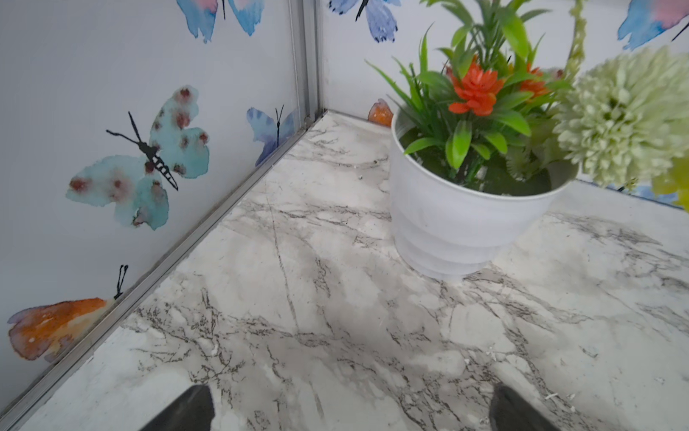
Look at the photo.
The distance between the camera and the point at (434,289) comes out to 26cm.
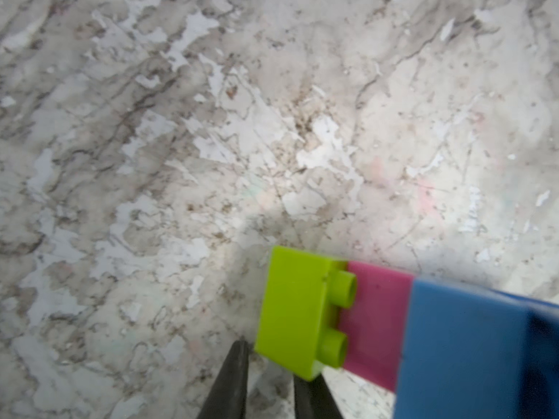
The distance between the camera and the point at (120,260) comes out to 9cm.
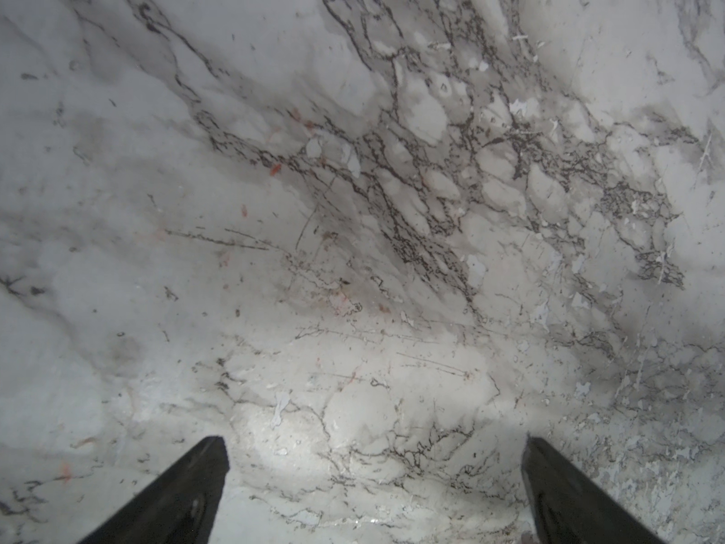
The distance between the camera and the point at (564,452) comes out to 21cm.
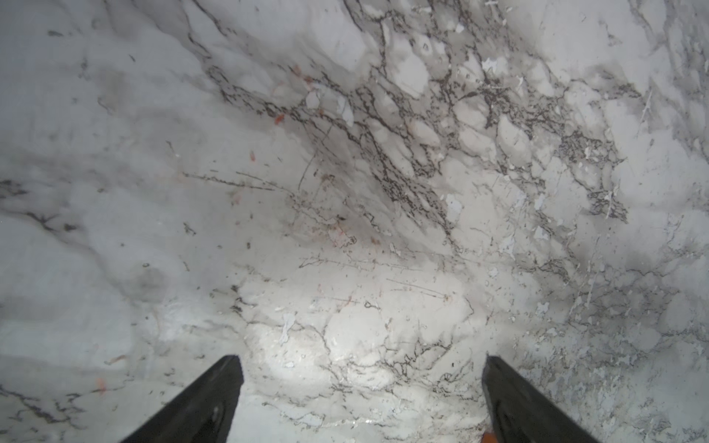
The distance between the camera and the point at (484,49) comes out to 16cm.
